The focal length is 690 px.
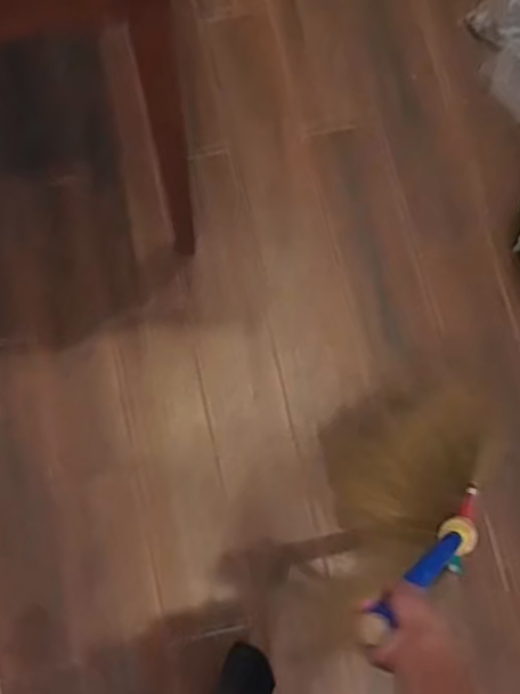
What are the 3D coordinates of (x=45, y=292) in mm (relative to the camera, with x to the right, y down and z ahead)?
(-425, -105, 1365)

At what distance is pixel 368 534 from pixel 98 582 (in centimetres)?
50.7

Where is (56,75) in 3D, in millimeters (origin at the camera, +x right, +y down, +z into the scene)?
(-407, -536, 1413)

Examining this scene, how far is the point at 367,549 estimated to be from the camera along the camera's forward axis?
4.208 feet

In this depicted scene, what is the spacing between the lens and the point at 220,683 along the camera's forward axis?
1163 millimetres

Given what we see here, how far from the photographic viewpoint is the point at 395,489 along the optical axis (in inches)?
50.39

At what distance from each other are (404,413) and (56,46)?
98.6 centimetres

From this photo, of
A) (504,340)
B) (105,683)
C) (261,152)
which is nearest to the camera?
(105,683)

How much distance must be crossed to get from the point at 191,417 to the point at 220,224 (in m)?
0.381

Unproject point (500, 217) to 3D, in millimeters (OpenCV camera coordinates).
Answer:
(446, -238, 1337)

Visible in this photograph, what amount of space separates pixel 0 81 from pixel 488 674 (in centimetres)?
144.1

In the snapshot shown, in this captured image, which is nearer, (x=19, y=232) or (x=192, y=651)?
(x=192, y=651)

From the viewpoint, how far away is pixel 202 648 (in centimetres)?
118.2

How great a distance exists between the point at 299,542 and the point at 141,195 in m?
0.733

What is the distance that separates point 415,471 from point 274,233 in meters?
0.524

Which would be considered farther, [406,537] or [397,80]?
[397,80]

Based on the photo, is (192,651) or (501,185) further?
(501,185)

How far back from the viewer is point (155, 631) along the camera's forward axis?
1.194 m

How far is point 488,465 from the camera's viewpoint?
4.130 ft

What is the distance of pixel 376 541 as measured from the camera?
4.194 feet

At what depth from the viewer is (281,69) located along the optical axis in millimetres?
1495

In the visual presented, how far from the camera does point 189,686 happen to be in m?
1.161

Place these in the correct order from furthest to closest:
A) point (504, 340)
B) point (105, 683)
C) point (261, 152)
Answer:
point (261, 152) > point (504, 340) > point (105, 683)
